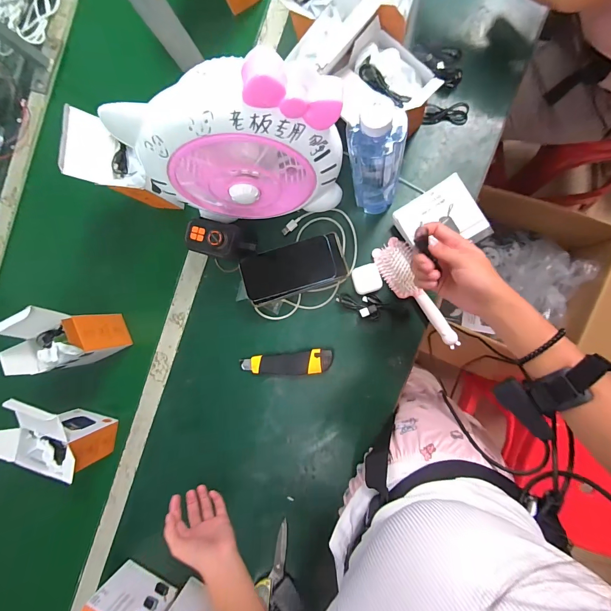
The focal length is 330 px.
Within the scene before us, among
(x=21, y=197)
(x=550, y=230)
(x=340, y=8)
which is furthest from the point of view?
(x=550, y=230)

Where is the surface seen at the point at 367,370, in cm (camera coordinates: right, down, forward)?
(10.2, 10.8, 54.6)

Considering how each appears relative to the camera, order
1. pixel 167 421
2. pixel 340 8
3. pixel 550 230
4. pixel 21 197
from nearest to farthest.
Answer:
pixel 340 8 → pixel 167 421 → pixel 21 197 → pixel 550 230

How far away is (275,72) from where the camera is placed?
307 mm

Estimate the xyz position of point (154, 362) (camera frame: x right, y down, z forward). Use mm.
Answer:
(-282, 106, 615)

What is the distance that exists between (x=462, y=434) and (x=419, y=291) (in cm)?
21.0

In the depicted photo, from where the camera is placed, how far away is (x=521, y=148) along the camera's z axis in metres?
1.01

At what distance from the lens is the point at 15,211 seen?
2.251 ft

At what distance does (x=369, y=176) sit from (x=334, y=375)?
1.042 feet

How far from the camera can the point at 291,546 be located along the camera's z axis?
558mm

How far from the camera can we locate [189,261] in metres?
0.60

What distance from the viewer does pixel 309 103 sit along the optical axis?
32.5 cm

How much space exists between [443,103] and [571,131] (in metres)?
0.35

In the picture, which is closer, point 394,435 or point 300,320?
point 394,435

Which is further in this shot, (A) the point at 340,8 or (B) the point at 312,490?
(B) the point at 312,490

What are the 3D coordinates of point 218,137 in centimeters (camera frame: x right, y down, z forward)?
(-9.4, -18.2, 35.7)

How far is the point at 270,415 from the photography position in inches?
22.27

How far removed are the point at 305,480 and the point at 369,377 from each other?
206 millimetres

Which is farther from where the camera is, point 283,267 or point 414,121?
point 283,267

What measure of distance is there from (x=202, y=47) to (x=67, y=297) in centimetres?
57.3

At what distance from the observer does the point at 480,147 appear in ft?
1.65

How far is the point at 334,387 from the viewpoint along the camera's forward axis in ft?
1.83

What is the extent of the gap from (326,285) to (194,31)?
559 millimetres
